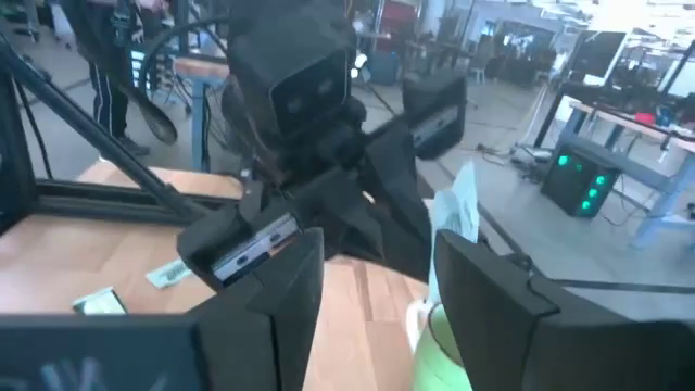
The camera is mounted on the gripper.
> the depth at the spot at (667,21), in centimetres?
324.8 centimetres
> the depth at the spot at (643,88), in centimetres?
331.2 centimetres
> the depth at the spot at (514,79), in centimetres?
441.7 centimetres
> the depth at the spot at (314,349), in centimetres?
39.8 centimetres
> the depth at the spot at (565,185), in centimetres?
326.3 centimetres
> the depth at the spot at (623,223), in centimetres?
314.5 centimetres
